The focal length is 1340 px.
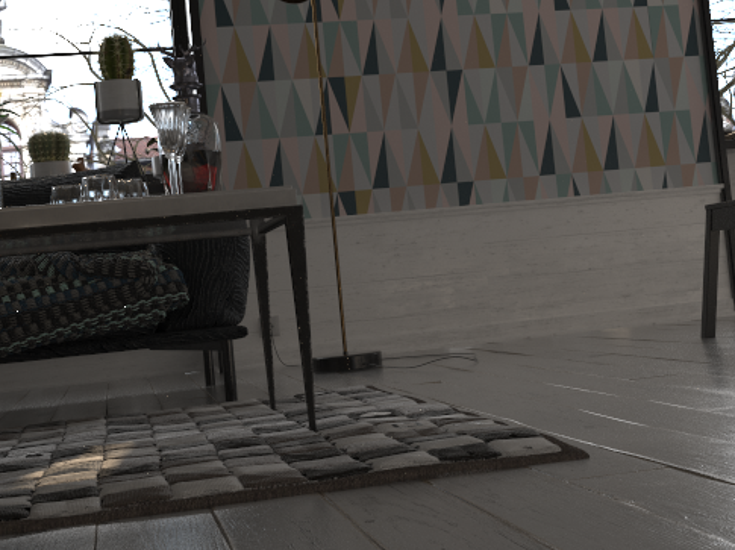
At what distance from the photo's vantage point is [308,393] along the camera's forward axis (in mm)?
2681

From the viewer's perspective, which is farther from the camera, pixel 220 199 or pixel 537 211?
pixel 537 211

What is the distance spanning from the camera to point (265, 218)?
2884mm

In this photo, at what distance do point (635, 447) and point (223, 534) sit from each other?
692 millimetres

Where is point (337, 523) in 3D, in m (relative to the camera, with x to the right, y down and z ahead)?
(-0.04, 0.31, 1.72)

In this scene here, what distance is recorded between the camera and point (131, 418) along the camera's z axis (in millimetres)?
3462

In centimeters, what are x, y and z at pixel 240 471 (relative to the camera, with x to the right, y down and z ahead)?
(-20, 30, 214)

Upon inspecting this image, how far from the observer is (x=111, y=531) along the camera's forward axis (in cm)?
186

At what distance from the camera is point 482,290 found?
228 inches

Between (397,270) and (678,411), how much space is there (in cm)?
322

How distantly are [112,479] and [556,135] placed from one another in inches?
157

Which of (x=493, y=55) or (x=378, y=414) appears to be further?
(x=493, y=55)

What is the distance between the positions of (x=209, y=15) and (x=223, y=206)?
3.13 metres

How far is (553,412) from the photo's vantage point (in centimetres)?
272

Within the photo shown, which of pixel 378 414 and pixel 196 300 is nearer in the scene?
pixel 378 414

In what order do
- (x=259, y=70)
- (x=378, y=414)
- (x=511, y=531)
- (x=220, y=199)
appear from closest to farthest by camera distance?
(x=511, y=531), (x=220, y=199), (x=378, y=414), (x=259, y=70)

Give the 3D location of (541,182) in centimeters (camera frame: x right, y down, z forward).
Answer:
(77, -41, 586)

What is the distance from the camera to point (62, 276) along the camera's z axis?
3853 mm

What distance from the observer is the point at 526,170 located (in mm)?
5850

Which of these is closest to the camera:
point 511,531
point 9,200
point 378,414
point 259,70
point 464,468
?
point 511,531

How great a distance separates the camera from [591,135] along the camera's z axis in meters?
5.91

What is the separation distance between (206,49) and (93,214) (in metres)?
3.11

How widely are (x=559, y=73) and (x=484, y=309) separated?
3.63 feet
